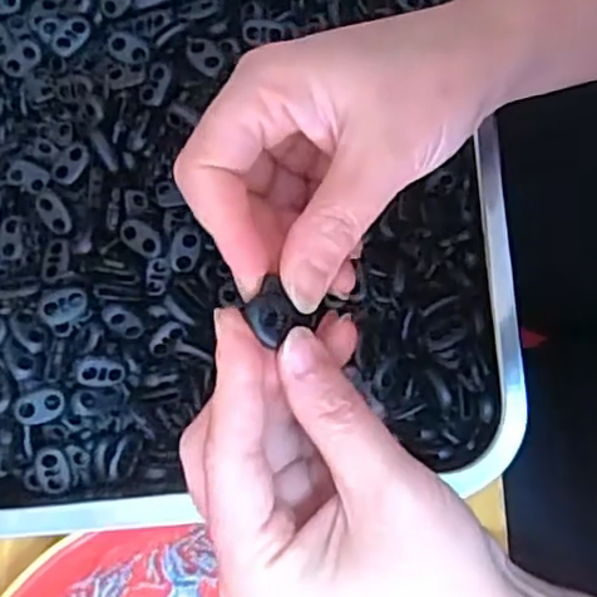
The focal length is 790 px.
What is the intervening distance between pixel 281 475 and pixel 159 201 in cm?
15.1

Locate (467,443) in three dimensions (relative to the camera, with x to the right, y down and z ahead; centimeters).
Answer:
(7.4, 6.3, 34.4)

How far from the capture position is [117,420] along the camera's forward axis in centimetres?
36.5

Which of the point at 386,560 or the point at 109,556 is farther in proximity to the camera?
the point at 109,556

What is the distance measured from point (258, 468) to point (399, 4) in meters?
0.258

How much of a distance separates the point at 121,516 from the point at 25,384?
70mm

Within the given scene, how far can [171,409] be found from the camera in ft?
1.182

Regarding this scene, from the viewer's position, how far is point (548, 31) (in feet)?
0.857

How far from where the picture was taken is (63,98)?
0.378m

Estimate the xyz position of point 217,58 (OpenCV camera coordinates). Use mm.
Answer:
(-36, -110, 357)

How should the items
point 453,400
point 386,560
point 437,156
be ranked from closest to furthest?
point 386,560 < point 437,156 < point 453,400

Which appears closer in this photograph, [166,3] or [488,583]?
[488,583]

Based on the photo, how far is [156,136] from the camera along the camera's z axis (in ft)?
1.164

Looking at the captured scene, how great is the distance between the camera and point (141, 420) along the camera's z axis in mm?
363

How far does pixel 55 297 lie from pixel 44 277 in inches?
0.64

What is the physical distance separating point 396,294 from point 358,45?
0.133m

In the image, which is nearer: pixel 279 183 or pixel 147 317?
pixel 279 183

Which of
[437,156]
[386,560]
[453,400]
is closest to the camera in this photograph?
[386,560]

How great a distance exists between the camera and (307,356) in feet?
0.780

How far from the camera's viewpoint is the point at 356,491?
0.748 feet

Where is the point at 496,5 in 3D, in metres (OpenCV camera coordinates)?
(0.069, -0.102, 0.261)

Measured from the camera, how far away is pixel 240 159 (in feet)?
0.789

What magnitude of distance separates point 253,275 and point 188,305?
12.6 centimetres
